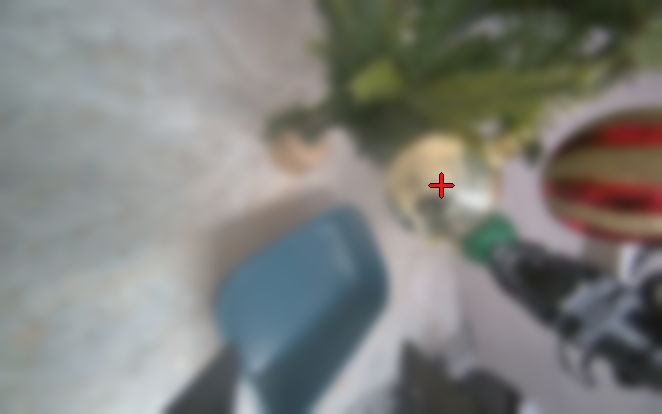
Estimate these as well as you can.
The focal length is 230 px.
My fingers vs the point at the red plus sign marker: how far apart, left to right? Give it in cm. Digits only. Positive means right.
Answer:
5.8
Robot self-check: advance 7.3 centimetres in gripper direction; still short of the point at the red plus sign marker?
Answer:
no
